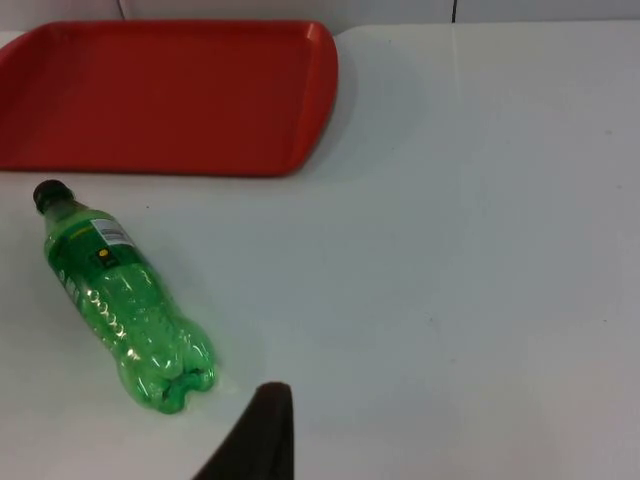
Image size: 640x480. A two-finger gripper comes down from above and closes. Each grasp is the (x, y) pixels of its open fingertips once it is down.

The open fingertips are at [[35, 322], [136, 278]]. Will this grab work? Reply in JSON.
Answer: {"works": false, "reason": "finger_hits_object"}

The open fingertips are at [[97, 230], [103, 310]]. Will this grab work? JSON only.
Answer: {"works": false, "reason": "too_narrow"}

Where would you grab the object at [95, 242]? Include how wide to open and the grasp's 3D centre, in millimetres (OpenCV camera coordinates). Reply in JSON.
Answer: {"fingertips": [[55, 305], [154, 250]], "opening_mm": 81, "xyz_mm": [-162, 15, 468]}

